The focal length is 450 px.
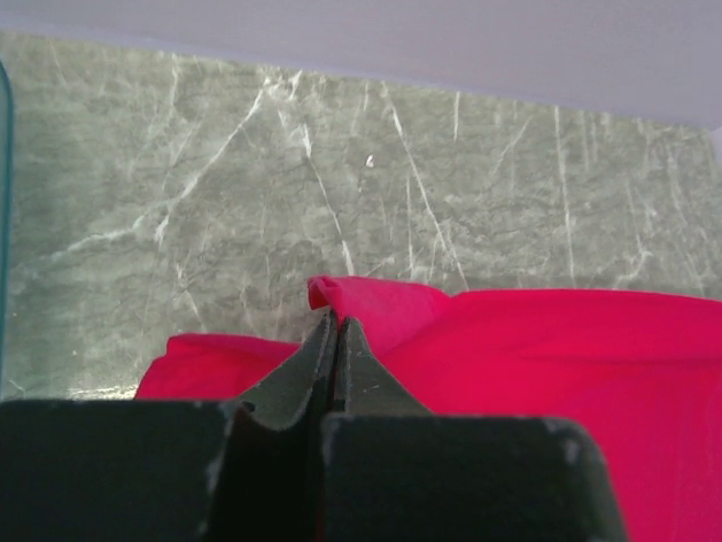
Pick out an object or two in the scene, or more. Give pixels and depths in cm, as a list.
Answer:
- red cloth [545,350]: 40.7 cm

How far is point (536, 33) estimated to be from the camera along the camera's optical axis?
42.6 cm

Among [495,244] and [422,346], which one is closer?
[422,346]

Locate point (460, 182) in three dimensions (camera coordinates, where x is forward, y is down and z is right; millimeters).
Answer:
(447, -89, 99)

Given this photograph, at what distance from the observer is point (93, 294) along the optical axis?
0.289 metres

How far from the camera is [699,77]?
21.75 inches

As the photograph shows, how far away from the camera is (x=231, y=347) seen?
1.038 ft

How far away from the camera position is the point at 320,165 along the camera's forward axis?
387 millimetres

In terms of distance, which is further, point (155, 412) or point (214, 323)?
point (214, 323)

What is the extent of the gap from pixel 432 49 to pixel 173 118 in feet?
0.801

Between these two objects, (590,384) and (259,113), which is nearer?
(259,113)

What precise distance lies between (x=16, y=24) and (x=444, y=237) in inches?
14.47

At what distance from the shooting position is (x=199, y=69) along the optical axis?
0.367 meters

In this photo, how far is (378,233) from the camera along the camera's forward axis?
391mm

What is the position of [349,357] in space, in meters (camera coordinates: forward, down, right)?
(0.105, 0.020, -0.003)

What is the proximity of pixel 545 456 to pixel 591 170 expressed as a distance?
59.0cm

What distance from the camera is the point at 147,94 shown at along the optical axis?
342 mm

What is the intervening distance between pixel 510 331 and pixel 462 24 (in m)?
0.277
